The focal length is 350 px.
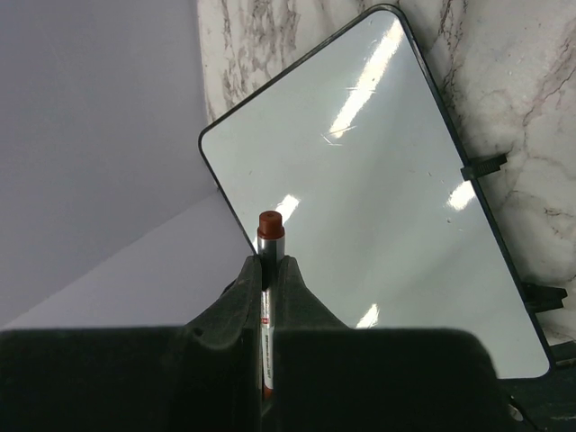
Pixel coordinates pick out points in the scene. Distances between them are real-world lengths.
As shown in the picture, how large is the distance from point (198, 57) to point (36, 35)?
0.277m

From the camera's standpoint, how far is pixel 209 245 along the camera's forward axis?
1001mm

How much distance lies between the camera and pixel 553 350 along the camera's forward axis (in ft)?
1.357

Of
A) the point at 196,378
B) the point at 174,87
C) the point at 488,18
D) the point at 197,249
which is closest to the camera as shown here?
the point at 196,378

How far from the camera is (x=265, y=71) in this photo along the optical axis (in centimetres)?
54.7

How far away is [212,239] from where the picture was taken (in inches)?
39.82

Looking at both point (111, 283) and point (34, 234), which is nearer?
point (34, 234)

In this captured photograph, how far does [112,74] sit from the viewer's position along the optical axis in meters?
0.587

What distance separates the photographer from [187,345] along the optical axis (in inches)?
1.33

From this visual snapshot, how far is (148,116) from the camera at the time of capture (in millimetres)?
704

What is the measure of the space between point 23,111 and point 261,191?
0.392m

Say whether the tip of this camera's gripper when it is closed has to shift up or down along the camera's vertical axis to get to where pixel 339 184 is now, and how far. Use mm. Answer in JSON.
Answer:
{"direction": "up", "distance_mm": 57}

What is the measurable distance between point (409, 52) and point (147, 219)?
81.8 centimetres

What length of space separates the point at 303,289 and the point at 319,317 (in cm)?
2.1

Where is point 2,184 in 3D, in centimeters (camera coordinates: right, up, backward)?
(-48.4, 5.5, -58.6)

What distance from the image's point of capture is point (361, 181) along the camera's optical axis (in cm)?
39.2

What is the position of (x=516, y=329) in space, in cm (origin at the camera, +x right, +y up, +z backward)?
(23.7, -11.7, -36.7)

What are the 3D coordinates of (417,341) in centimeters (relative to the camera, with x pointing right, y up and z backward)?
(1.2, -1.2, -3.5)

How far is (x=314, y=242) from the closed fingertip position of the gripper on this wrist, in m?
0.304

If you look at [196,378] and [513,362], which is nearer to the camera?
[196,378]

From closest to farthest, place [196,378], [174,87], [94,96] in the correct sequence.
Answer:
[196,378], [94,96], [174,87]

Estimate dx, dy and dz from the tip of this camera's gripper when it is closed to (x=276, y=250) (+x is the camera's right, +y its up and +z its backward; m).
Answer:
(0.001, 0.007, 0.016)

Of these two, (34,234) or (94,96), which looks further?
(34,234)

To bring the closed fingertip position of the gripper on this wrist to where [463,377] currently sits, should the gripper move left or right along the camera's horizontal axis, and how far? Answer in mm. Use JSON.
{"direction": "right", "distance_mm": 22}

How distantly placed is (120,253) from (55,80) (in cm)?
53.6

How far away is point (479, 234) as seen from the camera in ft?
1.150

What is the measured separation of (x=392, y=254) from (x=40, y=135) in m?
0.582
